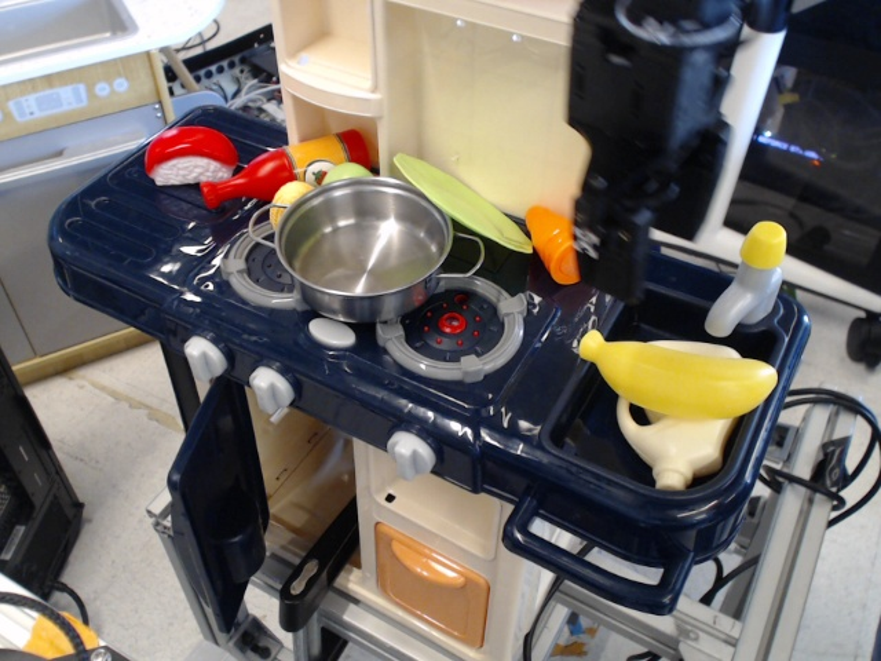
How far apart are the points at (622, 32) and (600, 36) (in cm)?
0.9
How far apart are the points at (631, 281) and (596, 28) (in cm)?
9.7
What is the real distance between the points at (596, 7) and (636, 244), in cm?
8.6
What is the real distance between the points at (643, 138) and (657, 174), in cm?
2.1
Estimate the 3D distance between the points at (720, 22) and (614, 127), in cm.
5.4
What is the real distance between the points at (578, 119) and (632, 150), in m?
0.028
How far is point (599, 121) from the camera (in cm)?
32.3
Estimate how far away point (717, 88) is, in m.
0.338
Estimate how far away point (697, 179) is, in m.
0.361
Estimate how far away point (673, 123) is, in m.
0.304
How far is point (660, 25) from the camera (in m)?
0.283
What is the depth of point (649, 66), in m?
0.295
